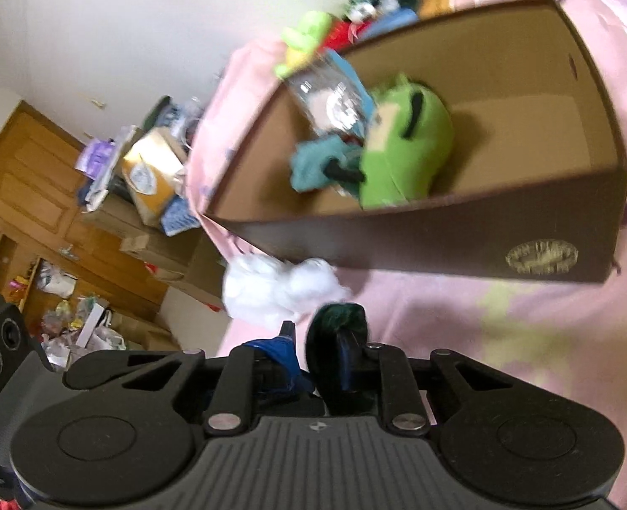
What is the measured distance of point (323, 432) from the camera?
0.177ft

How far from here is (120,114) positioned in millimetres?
1282

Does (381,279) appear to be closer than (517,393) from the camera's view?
No

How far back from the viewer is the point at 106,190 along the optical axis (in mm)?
862

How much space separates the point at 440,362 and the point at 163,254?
1.220 m

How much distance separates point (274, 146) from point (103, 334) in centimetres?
185.8

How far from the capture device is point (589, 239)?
107 mm

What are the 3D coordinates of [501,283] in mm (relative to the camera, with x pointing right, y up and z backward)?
(128, -19, -188)

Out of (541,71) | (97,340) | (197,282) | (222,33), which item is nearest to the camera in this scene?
(541,71)

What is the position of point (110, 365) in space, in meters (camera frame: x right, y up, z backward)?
(-0.116, -0.063, -0.144)

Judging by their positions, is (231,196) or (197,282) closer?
(231,196)

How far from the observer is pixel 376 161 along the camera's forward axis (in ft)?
0.756

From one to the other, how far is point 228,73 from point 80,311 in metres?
1.920

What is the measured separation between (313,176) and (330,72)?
122 mm

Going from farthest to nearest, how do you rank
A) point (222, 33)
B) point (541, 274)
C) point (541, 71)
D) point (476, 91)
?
1. point (222, 33)
2. point (476, 91)
3. point (541, 71)
4. point (541, 274)

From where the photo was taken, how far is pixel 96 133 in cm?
157.3

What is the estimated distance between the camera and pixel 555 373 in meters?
0.138

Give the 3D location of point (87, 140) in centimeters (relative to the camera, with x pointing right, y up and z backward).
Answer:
(-163.8, 82.0, -172.4)

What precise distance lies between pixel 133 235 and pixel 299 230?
119.5cm

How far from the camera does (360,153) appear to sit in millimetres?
267

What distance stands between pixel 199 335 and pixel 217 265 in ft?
2.350

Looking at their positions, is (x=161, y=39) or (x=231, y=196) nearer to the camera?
(x=231, y=196)

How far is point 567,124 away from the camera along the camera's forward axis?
19.0cm
